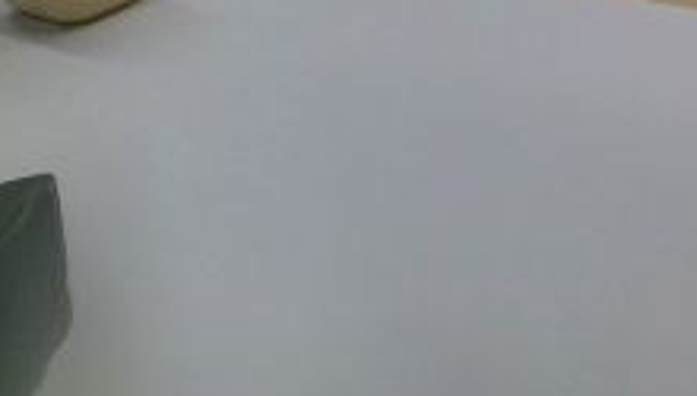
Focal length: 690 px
Input: Can you estimate how far the surface at (125, 350) is from the surface at (302, 150) in mm? No need to be exact. Answer in a sentence.
Output: The surface at (302, 150) and the surface at (125, 350) sit about 119 millimeters from each other.
Input: distance camera the surface at (302, 150)
Use mm. No need to be exact. Answer in a sentence.
Output: The estimated depth of the surface at (302, 150) from the camera is 298 millimeters.
Input: Give me the depth of the surface at (511, 175). Use mm. No need to be exact. Answer in a sentence.
Output: In camera coordinates, the surface at (511, 175) has a depth of 274 millimeters.
Input: Given 550 millimeters, is the surface at (350, 274) nearer the camera than that? Return a boolean.
Output: true
Input: What's the range from the camera to the surface at (236, 150) in mm? No need to be exact. Answer in a sentence.
Output: The surface at (236, 150) has a depth from the camera of 301 millimeters.
Input: Estimate how far from the lens the surface at (125, 350) is. Use mm. No need to be exact. Answer in a sentence.
Output: Along the camera's viewing axis, the surface at (125, 350) is 213 millimeters out.
